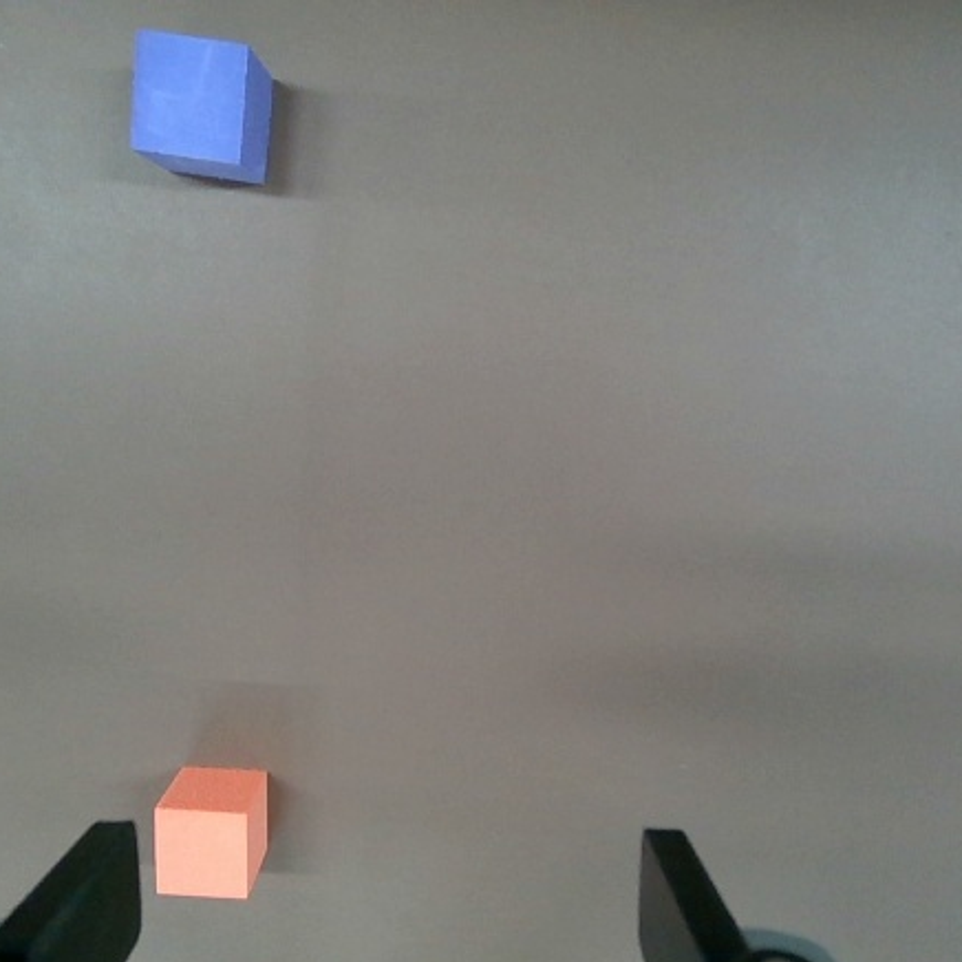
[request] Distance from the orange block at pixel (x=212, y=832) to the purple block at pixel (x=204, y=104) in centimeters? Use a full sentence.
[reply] The segment joining the purple block at pixel (x=204, y=104) and the orange block at pixel (x=212, y=832) has a length of 43.3 centimeters.
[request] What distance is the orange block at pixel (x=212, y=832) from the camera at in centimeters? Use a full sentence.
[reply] The orange block at pixel (x=212, y=832) is at a depth of 54.8 centimeters.
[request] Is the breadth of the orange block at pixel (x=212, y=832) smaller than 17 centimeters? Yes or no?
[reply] yes
